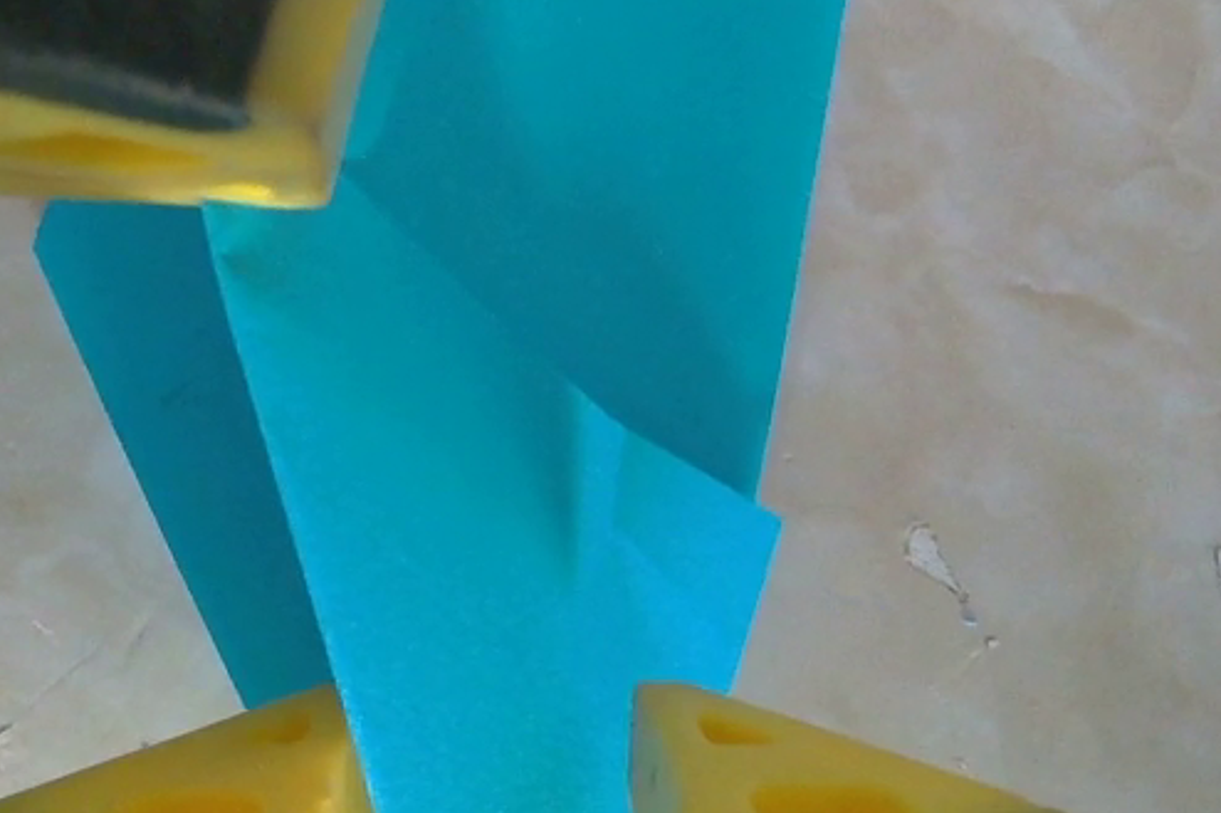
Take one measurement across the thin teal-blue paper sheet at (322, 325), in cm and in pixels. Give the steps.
Physical size ~ 9.8 cm
Opposite edges: (54, 289), (775, 386)
Size in the image = sqrt((775 - 54)**2 + (386 - 289)**2) = 727 px
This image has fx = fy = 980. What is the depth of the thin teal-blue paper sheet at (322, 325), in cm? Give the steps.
Distance = focal length * physical size / size in the image = 980 * 9.8 / 727 = 13.2 cm
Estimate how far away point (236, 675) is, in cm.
11.9
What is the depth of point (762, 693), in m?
0.13
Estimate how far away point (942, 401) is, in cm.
14.4
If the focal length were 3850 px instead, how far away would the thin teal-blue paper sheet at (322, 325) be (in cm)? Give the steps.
Distance = focal length * physical size / size in the image = 3850 * 9.8 / 727 = 51.9 cm
